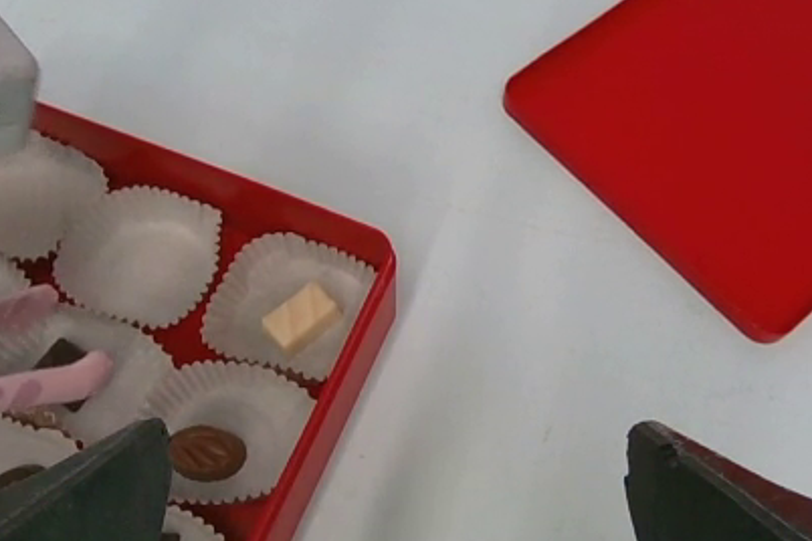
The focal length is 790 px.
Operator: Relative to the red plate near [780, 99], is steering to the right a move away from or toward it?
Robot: Toward.
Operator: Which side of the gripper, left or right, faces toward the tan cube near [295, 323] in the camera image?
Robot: Left.
